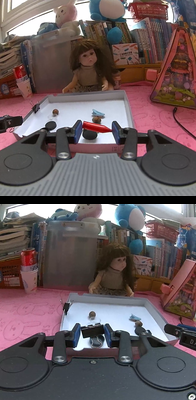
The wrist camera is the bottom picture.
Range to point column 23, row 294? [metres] 0.387 m
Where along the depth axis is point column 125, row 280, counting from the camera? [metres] 0.450 m
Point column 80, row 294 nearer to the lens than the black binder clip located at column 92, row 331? no
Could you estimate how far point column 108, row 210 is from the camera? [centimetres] 48.4 cm
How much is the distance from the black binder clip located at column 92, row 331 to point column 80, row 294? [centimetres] 25.7 cm
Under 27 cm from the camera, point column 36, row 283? no
